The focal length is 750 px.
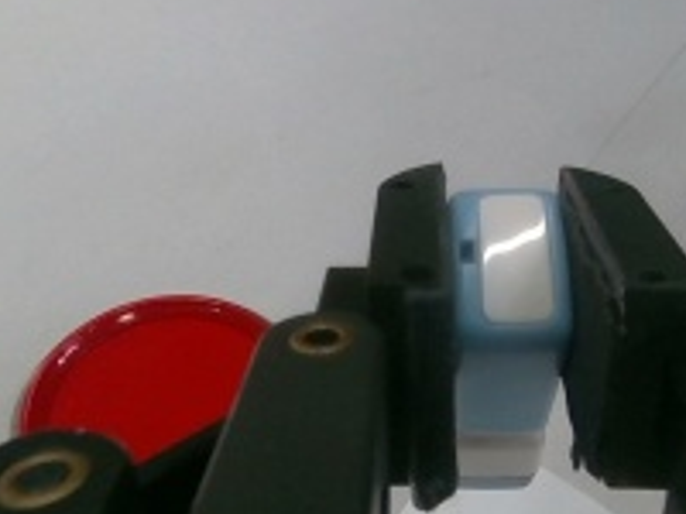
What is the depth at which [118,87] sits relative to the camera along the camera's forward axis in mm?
337

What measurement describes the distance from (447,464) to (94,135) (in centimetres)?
25.9

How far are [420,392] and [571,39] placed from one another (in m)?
0.344

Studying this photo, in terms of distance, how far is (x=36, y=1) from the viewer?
0.381m

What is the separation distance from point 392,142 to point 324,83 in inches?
1.93

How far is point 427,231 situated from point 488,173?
0.219 metres

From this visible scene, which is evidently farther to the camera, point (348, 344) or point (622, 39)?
point (622, 39)

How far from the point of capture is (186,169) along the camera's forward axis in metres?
0.302

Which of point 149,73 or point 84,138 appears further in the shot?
point 149,73

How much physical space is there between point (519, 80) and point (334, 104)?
93 mm

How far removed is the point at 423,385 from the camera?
0.087 metres

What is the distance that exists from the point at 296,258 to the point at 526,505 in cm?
11.8

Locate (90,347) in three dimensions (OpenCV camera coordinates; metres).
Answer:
(-0.071, 0.026, 0.224)

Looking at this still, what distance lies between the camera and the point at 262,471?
0.203 ft

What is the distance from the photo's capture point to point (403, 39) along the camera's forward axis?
37.7 cm

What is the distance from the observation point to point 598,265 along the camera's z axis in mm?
89

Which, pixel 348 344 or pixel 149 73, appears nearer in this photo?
pixel 348 344

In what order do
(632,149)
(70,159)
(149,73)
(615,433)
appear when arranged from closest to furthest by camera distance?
(615,433)
(70,159)
(632,149)
(149,73)

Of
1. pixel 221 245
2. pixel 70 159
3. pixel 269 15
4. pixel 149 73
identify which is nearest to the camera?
pixel 221 245

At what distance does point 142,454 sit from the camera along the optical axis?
0.203 m

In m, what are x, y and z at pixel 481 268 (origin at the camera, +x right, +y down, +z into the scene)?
(0.020, 0.002, 0.103)

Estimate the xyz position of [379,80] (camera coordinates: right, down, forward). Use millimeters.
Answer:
(18, -82, 352)

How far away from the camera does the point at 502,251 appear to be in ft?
0.342
